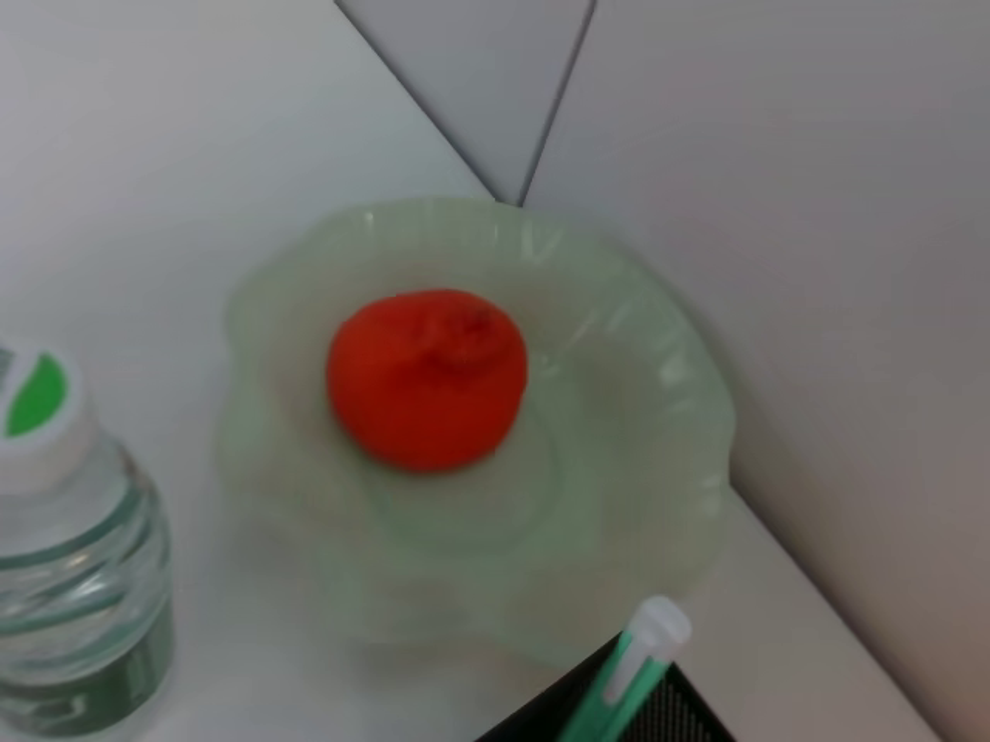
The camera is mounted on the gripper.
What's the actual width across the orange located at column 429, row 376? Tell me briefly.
Just about 8.5 centimetres.
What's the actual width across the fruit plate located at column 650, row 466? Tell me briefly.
Just about 20.9 centimetres.
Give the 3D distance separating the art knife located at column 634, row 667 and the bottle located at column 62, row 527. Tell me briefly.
Straight line: 15.3 centimetres.
